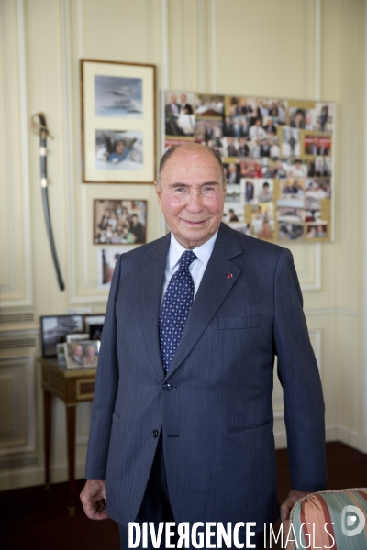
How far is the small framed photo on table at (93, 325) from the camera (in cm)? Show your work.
Edges: (94, 314), (94, 339)
Real size ≈ 16.1 cm
Apparent size = 339 - 314 = 25 px
Focal length ≈ 610 px
Distance from the camera = focal length · real size / apparent size = 610 · 16.1 / 25 = 392.8 cm
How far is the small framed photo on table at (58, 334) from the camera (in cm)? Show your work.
Edges: (40, 329), (83, 329)
Real size ≈ 27.3 cm
Apparent size = 83 - 40 = 43 px
Distance from the camera = focal length · real size / apparent size = 610 · 27.3 / 43 = 387.3 cm
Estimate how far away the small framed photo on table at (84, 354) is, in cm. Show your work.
Edges: (64, 353), (98, 353)
Real size ≈ 20.0 cm
Apparent size = 98 - 64 = 34 px
Distance from the camera = focal length · real size / apparent size = 610 · 20.0 / 34 = 358.8 cm
